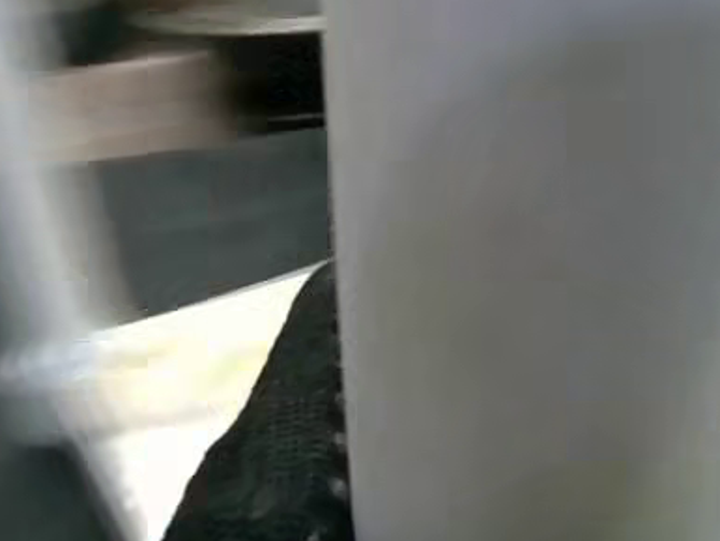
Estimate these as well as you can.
Is point 548,294 more than 20 millimeters from where the picture was taken? Answer in JSON. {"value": true}
Work out how far point 644,141 is from the camera's viewpoint. I need it in mm. A rough figure will do. Answer in JSON. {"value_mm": 50}
Tell me the distance from the camera to point 608,45. I need it in mm. A rough figure will do. Answer in JSON. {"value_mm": 49}
Tell me how far into the scene point 661,448 sits, measured from the camera. I need it in mm. A rough figure will do. Answer in JSON. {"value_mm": 60}
camera to point 193,497 distance pls
I need it in mm. A rough figure will do. Answer in JSON. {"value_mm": 62}
Tell me how far into the scene point 563,279 sits, measured from the camera. I need it in mm. A rough figure will do. Answer in JSON. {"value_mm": 56}
